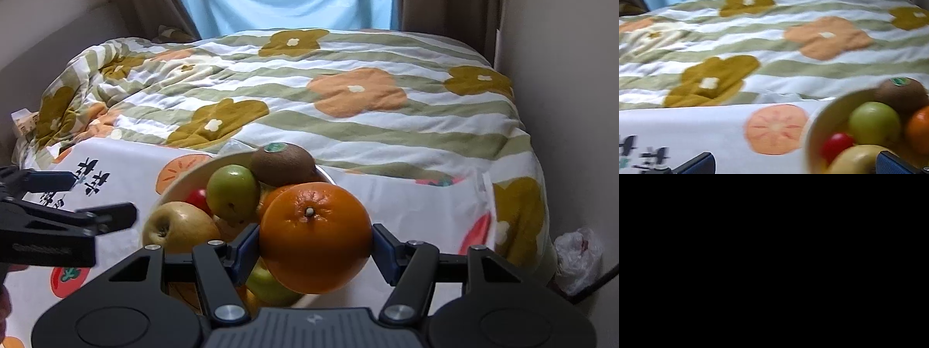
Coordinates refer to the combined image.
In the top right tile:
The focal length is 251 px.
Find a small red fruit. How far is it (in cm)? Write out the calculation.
Location: (836, 145)
Opposite edges: (821, 156), (849, 135)
Apparent span = √((849 - 821)² + (156 - 135)²) = 35 px
True span ≈ 3.6 cm
Distance from the camera = focal length × true span / apparent span = 251 × 3.6 / 35 = 25.8 cm
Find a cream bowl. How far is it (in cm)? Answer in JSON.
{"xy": [810, 133], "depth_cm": 25.8}
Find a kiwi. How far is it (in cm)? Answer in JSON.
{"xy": [902, 93], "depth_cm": 25.8}
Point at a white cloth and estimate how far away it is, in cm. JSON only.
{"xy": [719, 133], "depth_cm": 30.7}
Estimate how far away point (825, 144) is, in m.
0.261
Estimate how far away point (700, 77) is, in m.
0.704
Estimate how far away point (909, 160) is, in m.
0.250
